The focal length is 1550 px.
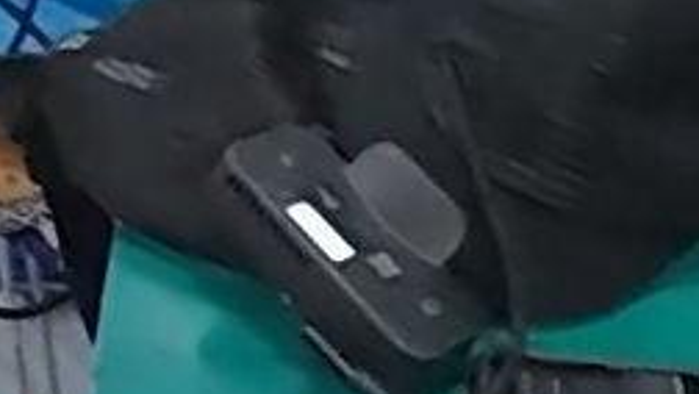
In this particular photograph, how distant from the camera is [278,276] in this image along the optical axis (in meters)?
0.533

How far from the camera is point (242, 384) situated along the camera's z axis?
546 millimetres

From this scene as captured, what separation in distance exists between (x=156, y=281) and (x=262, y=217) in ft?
0.225

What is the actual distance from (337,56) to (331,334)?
13.9 centimetres

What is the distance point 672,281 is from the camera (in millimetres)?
582

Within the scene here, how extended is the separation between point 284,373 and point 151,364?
5.0 centimetres

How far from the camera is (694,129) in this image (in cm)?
55.4

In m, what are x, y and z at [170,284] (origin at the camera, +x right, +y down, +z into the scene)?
(-0.067, 0.033, 0.580)

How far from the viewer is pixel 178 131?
0.587 metres

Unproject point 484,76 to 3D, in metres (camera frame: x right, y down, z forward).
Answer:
(0.048, -0.043, 0.553)

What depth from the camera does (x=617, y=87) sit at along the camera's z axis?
0.540 m

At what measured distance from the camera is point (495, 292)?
0.551 metres

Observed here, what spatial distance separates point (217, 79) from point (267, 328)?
101 mm

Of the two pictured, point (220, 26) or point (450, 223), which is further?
point (220, 26)

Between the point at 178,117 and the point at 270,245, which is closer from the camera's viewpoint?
the point at 270,245

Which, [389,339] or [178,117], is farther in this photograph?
[178,117]

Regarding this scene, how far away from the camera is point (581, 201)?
551 mm

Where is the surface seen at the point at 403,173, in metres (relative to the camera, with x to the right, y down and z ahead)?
(0.019, -0.008, 0.552)

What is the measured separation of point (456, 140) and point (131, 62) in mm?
143

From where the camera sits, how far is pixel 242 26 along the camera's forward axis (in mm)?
601

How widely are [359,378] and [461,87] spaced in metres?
0.115
